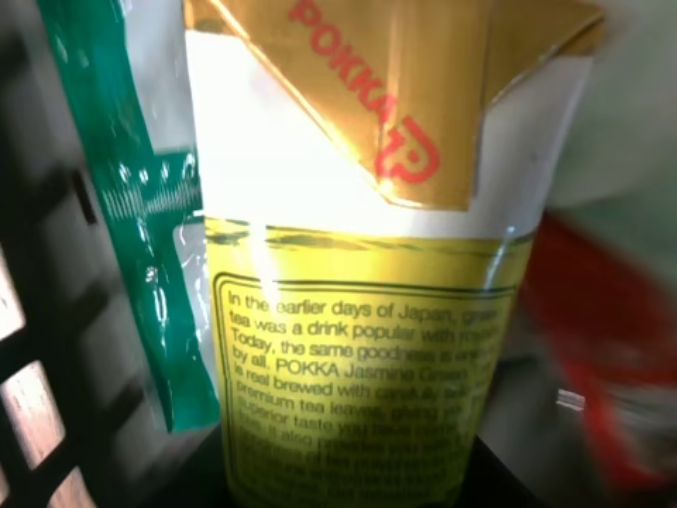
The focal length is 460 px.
Judge whether the surface at (566, 271) lies more than 0.05 m away from the camera.
Answer:
Yes.
Which is at less depth: the surface at (625, 184) or the surface at (643, 326)?
Answer:
The surface at (625, 184).
What's the camera depth reading for the surface at (591, 240)? In meters, please.
Answer:
0.112 m.
depth of the surface at (192, 309)
In meters, please.
Answer:
0.134 m.
How far is the surface at (150, 103) from me, looking through this camera? In meters, please.
Answer:
0.116 m.
